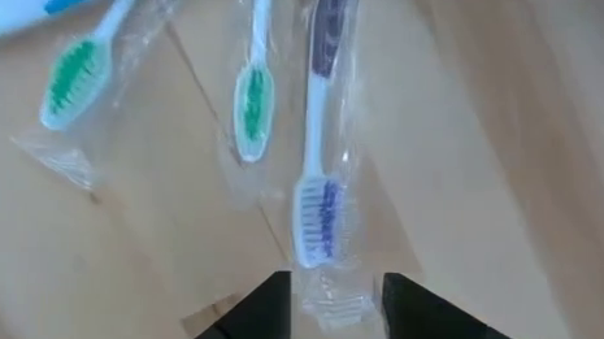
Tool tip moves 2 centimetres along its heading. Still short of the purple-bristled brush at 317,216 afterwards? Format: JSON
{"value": true}
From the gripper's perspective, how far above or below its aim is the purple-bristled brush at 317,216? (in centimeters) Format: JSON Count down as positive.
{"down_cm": -0.6}
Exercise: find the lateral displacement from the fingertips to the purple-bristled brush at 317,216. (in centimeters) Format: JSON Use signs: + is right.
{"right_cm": -0.4}
